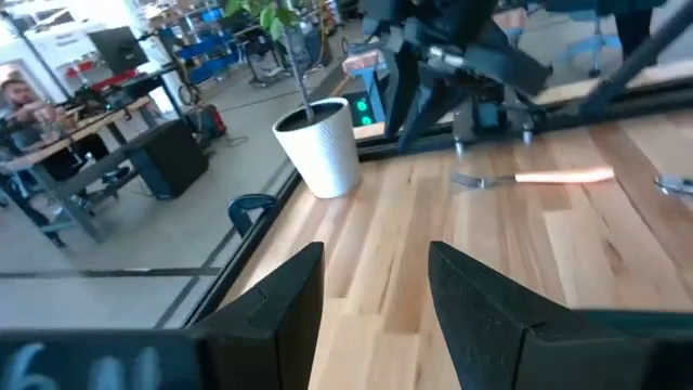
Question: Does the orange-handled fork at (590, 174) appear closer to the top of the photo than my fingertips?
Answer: Yes.

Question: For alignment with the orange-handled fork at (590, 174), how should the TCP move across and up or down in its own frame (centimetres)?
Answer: Go 29.2 centimeters to the right and 6.6 centimeters down.

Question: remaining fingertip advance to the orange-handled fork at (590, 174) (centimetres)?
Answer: Looks like 32.6 centimeters.

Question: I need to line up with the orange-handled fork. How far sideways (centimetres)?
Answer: 29.2 centimeters to the right or so.

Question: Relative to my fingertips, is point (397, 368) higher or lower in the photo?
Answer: In the photo, point (397, 368) appears lower than the fingertips.

